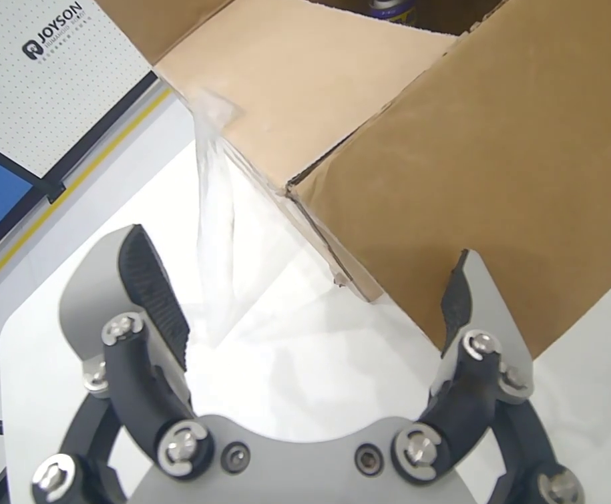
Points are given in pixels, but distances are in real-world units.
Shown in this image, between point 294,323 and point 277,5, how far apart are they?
0.26 meters

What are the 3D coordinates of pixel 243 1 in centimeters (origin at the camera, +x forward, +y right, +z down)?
(26.2, -5.5, -22.0)

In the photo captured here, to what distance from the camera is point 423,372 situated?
0.759ft

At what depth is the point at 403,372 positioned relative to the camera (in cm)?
23.6

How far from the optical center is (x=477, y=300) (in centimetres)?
10.1

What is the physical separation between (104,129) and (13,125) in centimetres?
48.2

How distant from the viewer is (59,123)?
182.3 centimetres

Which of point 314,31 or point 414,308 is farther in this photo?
point 314,31

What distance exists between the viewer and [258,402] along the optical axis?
269 mm

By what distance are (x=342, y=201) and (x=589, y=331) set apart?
199mm

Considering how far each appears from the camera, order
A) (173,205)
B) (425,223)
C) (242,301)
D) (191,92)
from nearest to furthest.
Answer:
(425,223) → (191,92) → (242,301) → (173,205)

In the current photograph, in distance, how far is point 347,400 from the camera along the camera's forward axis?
0.24 m

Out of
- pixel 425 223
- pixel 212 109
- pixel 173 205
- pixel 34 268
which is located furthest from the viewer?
pixel 34 268

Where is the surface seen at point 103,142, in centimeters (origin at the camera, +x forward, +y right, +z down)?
(205.3, -136.3, -73.7)

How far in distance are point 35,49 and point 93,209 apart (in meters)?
0.93

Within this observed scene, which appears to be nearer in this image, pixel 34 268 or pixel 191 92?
pixel 191 92

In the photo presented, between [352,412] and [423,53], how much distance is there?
232 mm

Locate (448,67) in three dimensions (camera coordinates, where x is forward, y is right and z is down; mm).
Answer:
(124, 58, -74)

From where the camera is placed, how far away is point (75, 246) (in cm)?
162.6

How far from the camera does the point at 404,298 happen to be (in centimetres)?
14.4

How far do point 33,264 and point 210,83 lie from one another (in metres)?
2.11

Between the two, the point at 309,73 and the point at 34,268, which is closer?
the point at 309,73

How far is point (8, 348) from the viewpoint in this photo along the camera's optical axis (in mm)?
437
